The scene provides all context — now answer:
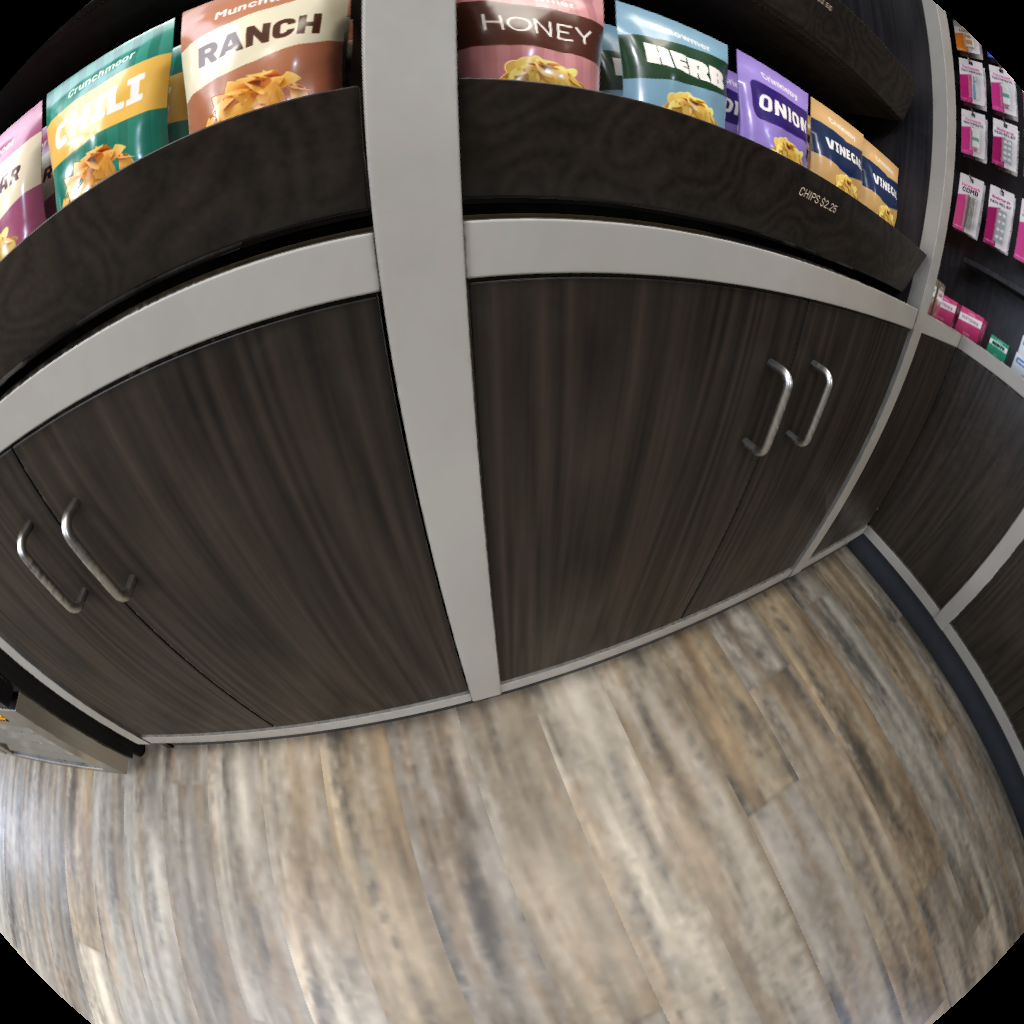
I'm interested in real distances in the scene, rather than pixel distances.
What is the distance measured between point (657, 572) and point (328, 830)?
75.9 cm

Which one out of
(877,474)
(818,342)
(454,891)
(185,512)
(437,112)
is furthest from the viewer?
(877,474)

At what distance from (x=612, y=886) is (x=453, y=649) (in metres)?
0.534

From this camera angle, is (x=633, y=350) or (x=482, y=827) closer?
(x=633, y=350)

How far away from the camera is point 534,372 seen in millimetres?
287

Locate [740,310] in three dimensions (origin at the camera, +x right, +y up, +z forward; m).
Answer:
(0.211, 0.186, 0.295)

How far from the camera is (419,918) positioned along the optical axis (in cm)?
41.9

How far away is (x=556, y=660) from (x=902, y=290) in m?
0.898

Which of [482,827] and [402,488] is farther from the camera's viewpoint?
[482,827]

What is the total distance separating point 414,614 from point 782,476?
549 mm

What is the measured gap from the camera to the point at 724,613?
878 millimetres

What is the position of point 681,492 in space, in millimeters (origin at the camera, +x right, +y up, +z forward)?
(200, 23, 442)

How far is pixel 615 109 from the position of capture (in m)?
0.164

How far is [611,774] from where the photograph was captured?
0.628 meters

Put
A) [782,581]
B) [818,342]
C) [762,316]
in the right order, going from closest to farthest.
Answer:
[762,316], [818,342], [782,581]

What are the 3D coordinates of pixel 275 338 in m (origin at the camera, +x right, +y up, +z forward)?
(-0.151, 0.111, 0.208)

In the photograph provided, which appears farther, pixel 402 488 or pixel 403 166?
pixel 402 488

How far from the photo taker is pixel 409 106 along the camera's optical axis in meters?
0.133

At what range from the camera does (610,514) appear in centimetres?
42.6

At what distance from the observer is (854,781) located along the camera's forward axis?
0.506m

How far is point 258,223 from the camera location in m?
0.174

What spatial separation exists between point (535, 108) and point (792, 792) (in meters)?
1.073

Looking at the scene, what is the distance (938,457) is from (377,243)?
50.17 inches
